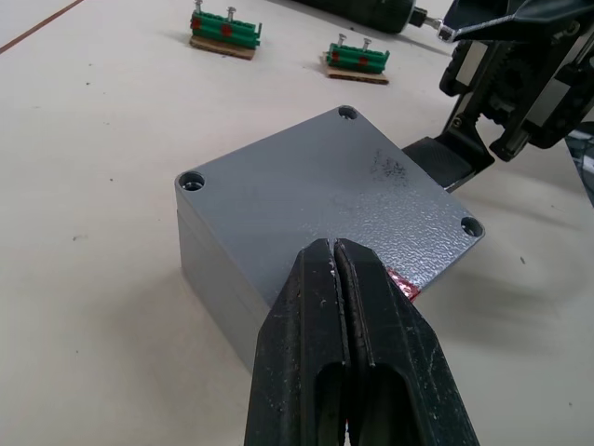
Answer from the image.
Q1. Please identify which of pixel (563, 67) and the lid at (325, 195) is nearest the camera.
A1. the lid at (325, 195)

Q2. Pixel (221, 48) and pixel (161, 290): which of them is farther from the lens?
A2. pixel (221, 48)

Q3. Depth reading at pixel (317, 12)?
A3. 31.6cm

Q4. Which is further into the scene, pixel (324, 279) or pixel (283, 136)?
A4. pixel (283, 136)

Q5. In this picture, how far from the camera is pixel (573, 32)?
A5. 13.4cm

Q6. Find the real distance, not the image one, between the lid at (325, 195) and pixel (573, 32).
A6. 11.4cm

